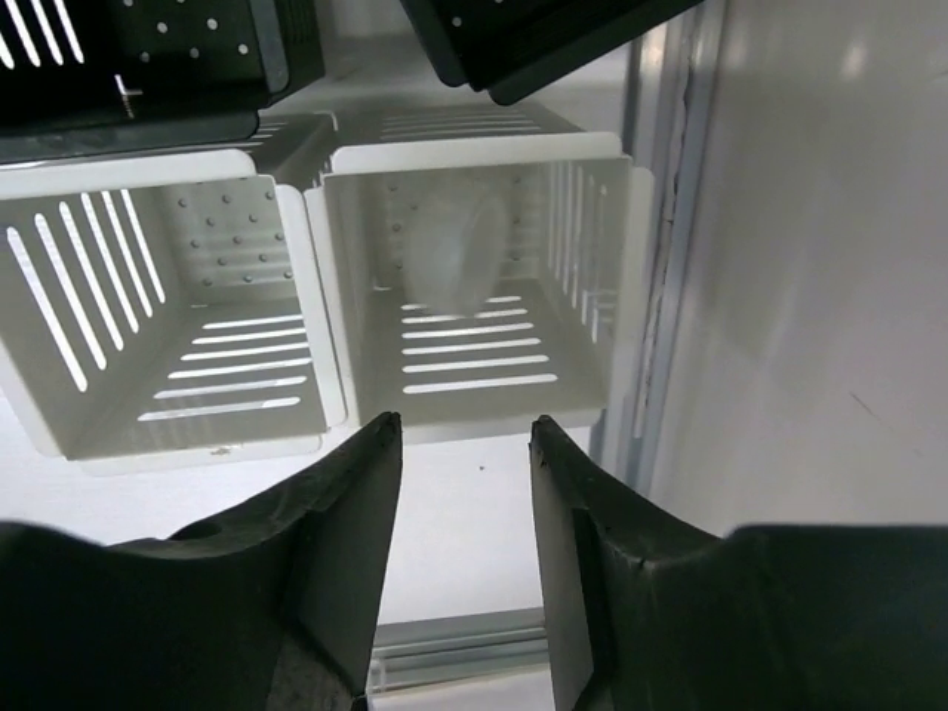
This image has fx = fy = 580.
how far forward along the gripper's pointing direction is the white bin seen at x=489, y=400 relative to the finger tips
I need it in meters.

0.024 m

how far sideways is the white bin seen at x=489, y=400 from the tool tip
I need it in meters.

Right 0.006 m

